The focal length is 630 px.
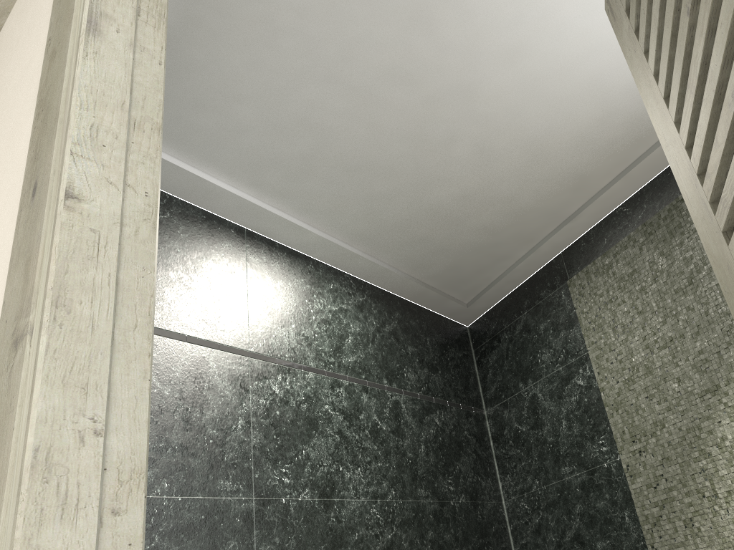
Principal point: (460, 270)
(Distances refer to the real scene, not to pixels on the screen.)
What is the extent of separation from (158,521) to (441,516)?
1606mm

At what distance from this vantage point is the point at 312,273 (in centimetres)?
310

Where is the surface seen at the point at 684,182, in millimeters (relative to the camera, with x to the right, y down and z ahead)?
(468, -185, 1312)

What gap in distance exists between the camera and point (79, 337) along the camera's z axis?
32.8 inches

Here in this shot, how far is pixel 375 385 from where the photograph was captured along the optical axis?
3181mm

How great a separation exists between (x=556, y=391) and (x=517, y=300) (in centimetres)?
66

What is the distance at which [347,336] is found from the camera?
314 cm

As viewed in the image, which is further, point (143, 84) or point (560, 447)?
point (560, 447)

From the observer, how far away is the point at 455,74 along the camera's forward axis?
227 cm

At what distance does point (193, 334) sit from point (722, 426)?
216 cm

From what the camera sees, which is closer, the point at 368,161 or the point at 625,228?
the point at 368,161

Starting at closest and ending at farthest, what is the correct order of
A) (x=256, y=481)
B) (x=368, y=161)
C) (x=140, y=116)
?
(x=140, y=116), (x=256, y=481), (x=368, y=161)

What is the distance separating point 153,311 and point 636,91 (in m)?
2.12

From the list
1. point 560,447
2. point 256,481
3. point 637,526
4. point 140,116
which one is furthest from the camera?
point 560,447

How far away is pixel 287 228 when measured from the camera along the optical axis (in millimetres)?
2890

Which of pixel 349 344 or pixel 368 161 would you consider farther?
pixel 349 344

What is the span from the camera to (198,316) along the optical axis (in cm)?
240

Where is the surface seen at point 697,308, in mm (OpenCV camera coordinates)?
(1050, 169, 2786)

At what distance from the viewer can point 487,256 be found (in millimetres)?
3549

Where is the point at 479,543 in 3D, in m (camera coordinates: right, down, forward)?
(0.10, 1.50, 3.42)

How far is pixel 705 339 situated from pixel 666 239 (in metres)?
0.51

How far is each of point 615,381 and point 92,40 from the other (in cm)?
269

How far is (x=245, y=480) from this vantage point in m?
2.29
